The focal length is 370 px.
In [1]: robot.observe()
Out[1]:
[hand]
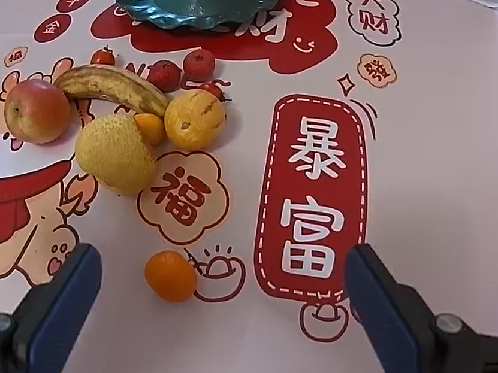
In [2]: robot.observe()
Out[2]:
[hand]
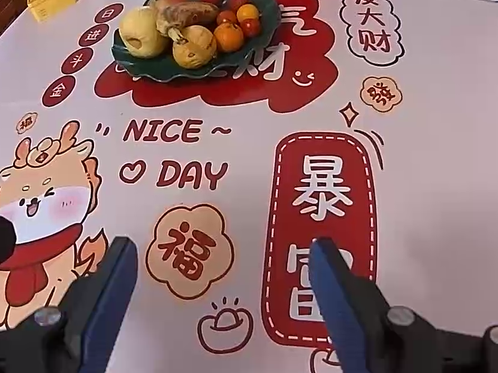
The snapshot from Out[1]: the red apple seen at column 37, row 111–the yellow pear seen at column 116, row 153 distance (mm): 110
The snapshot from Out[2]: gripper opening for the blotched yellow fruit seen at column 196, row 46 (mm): 54
